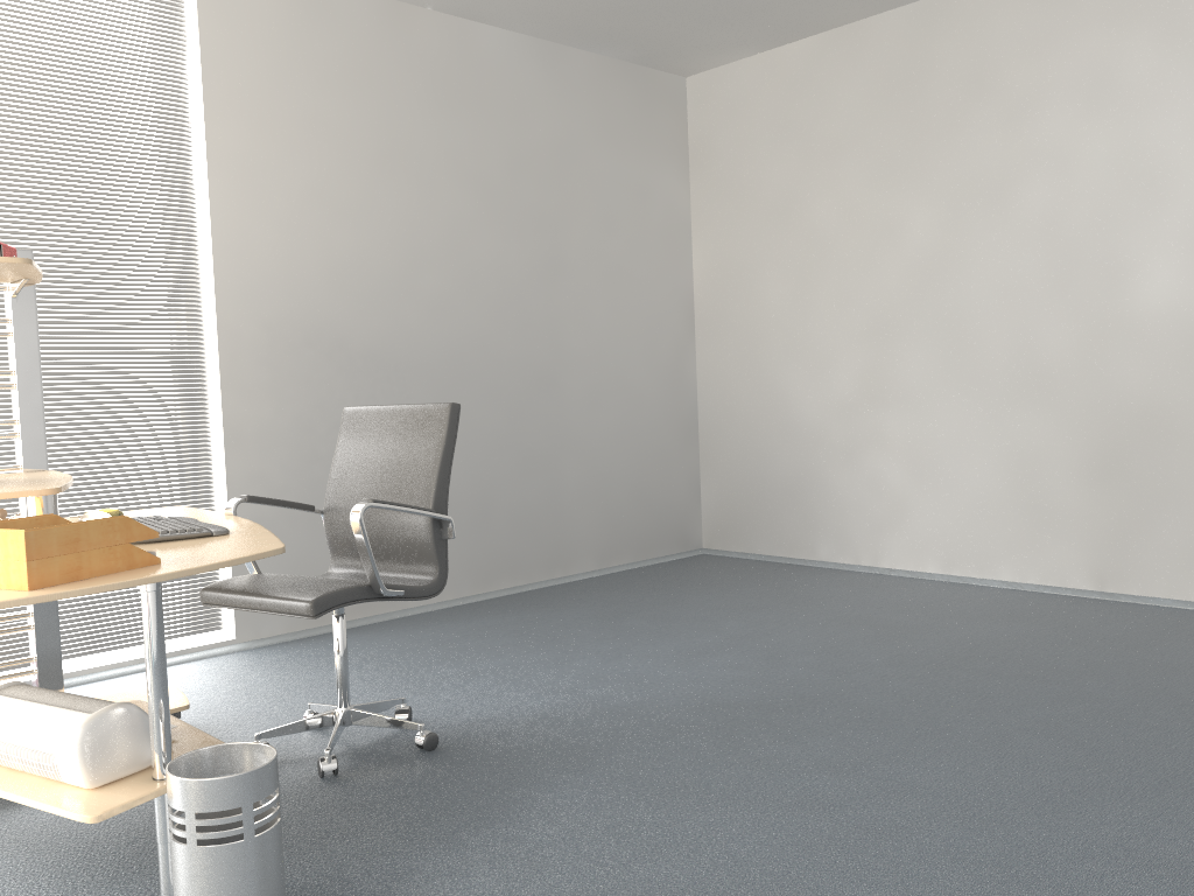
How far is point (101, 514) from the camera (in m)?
3.20
